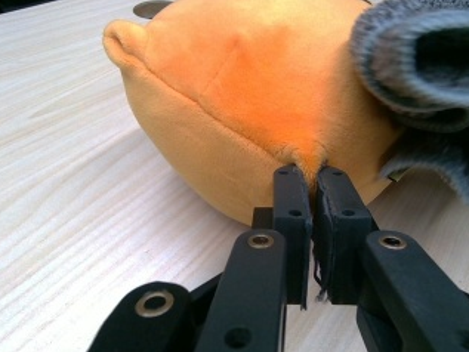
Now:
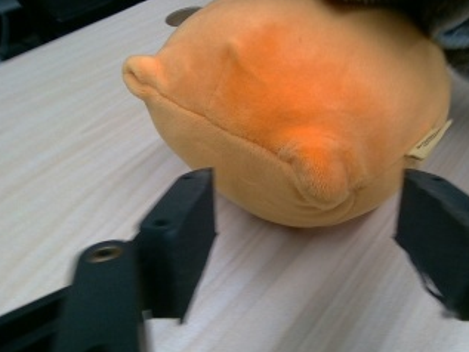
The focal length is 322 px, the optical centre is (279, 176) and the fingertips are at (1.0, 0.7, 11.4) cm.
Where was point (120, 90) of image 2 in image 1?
[78, 77]
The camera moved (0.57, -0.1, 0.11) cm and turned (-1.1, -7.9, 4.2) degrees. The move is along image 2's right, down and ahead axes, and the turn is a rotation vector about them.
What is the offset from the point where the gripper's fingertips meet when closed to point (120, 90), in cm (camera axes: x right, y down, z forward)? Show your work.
In image 1: (78, 77)
Lens distortion: small
Without the rotation = (78, 77) rotated by (1.1, 7.9, -4.2) degrees = (128, 90)
Shift in x = 128 - 120 = 8 px, too small to triangulate
Depth ≈ 26.7 cm
Right of the camera = (x - centre x) · depth / focal length = (120 - 279) · 26.7 / 322 = -13.2 cm
Down from the camera = (y - centre y) · depth / focal length = (90 - 176) · 26.7 / 322 = -7.1 cm
Offset = (right, down, depth) - fingertips = (-13.2, -7.1, 26.7) - (1.0, 0.7, 11.4) = (-14.2, -7.8, 15.3) cm
Is that point where the fingertips would close? no
